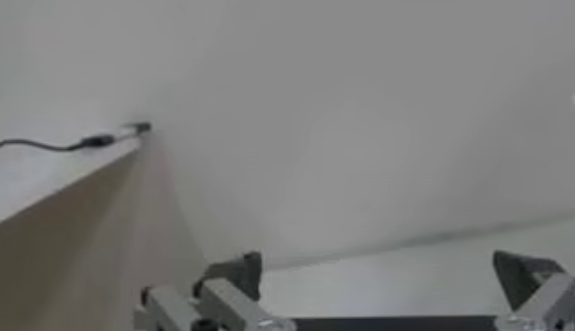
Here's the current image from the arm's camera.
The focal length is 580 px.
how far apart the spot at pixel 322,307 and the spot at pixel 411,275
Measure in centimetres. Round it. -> 10 centimetres
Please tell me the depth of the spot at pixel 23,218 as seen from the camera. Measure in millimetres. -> 827 millimetres
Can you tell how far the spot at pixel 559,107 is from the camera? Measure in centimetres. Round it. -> 65 centimetres
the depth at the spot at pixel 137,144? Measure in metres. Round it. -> 0.73 metres
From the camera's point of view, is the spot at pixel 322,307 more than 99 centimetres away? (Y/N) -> N
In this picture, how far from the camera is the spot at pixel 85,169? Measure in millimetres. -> 636 millimetres
